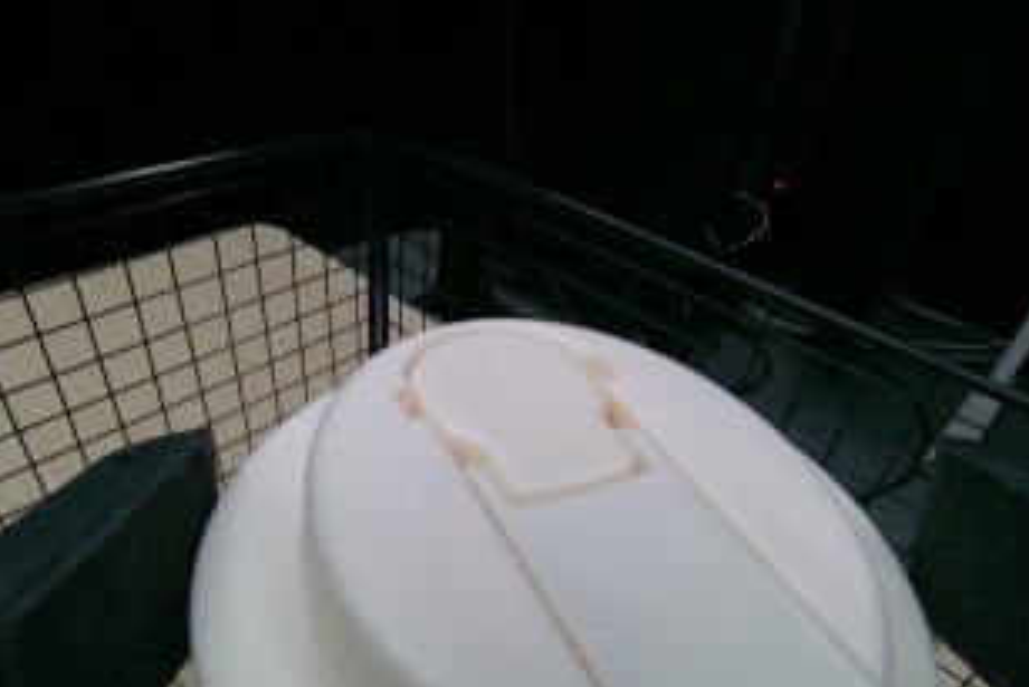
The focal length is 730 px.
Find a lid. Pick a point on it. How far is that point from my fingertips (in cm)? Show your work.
Where the fingertips would meet: pixel (549, 444), depth ≈ 11.2 cm
Lid: pixel (594, 594), depth ≈ 7.0 cm
Ahead = object depth − fingertip depth = 7.0 − 11.2 = -4.2 cm
Right of the fingertips ≈ 0.1 cm
Down from the fingertips ≈ 1.2 cm
Straight-line distance = √(ahead² + right² + down²) = √((-4.2)² + 0.1² + 1.2²) = 4.4 cm
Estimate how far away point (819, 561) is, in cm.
7.7
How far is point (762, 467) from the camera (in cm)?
8.8
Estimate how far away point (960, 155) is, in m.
1.212
